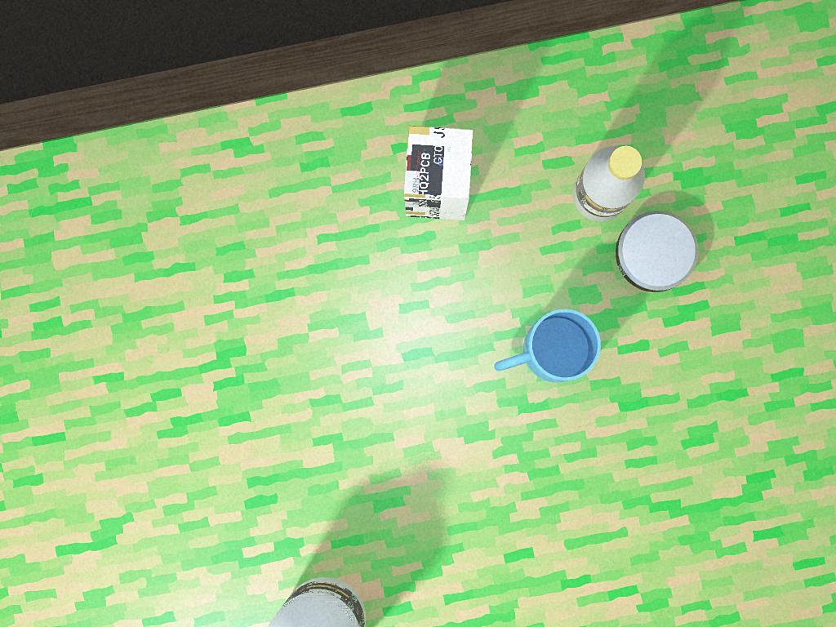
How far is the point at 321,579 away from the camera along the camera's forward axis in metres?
1.777

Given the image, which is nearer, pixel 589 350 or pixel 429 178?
pixel 429 178

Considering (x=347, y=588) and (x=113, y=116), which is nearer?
(x=347, y=588)

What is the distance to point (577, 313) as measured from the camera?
171.4 centimetres

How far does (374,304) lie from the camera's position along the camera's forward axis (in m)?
1.818

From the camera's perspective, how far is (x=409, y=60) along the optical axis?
9.055 ft

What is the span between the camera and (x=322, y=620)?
1.544m

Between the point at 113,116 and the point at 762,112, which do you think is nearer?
the point at 762,112

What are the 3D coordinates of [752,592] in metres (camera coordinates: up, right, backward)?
(-0.297, 0.356, -1.798)

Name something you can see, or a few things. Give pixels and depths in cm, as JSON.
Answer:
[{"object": "box", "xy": [438, 172], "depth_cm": 164.0}, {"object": "bottle", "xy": [609, 183], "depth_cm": 164.8}]

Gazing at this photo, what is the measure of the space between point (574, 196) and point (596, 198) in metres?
0.125

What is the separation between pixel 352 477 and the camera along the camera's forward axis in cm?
180.7

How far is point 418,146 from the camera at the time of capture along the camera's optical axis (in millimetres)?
1641

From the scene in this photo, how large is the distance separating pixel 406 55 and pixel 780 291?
1102 millimetres

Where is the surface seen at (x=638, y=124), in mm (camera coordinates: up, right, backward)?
(205, 239, -1829)

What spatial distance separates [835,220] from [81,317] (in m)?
0.819

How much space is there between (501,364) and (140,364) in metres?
0.392

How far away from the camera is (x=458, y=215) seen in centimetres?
177.8
